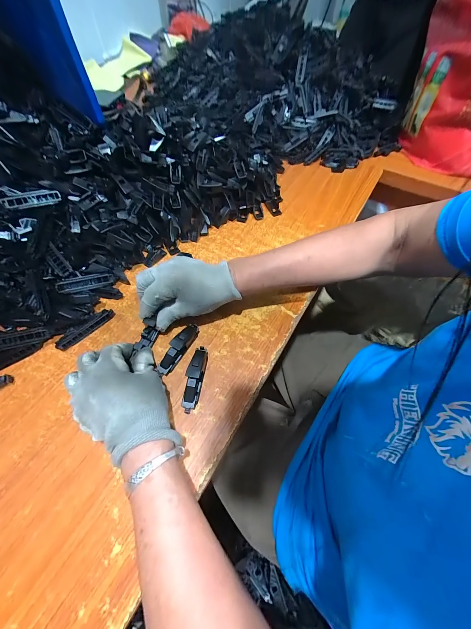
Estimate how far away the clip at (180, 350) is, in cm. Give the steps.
Edges: (195, 324), (159, 373)
Physical size ~ 8.1 cm
Size in pixels = sqrt((195 - 159)**2 + (373 - 324)**2) = 61 px
Focal length ~ 250 px
Distance from the camera = focal length * physical size / size in pixels = 250 * 8.1 / 61 = 33.2 cm
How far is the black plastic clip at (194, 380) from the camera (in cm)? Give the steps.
Edges: (201, 346), (186, 413)
Physical size ~ 8.6 cm
Size in pixels = sqrt((201 - 186)**2 + (413 - 346)**2) = 69 px
Distance from the camera = focal length * physical size / size in pixels = 250 * 8.6 / 69 = 31.2 cm
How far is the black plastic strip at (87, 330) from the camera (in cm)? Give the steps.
Edges: (55, 348), (113, 311)
Physical size ~ 9.6 cm
Size in pixels = sqrt((113 - 55)**2 + (348 - 311)**2) = 69 px
Distance from the camera = focal length * physical size / size in pixels = 250 * 9.6 / 69 = 34.8 cm
